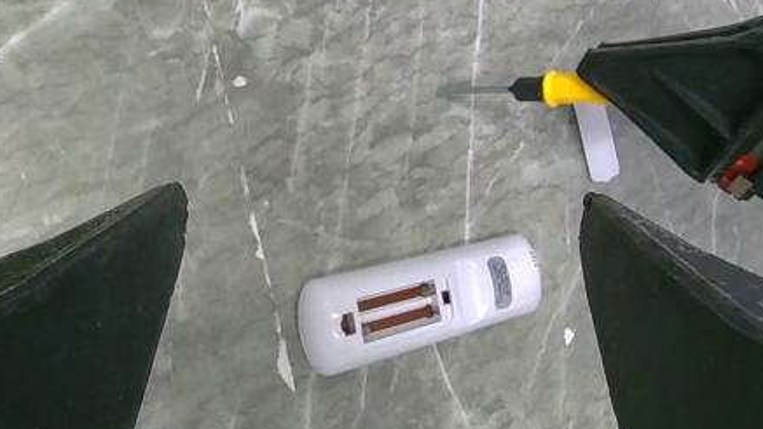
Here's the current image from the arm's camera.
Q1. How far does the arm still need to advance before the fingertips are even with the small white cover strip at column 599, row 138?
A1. 7.9 inches

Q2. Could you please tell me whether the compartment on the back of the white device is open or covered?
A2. It is open

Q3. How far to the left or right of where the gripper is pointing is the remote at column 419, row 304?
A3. right: 0.4 inches

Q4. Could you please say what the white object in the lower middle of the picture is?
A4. A remote control

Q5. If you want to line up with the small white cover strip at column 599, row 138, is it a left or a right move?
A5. right

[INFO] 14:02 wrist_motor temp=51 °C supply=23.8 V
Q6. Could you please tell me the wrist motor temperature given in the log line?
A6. The wrist motor temperature is 51 °C.

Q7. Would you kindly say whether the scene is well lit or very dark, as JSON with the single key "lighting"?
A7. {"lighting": "well lit"}

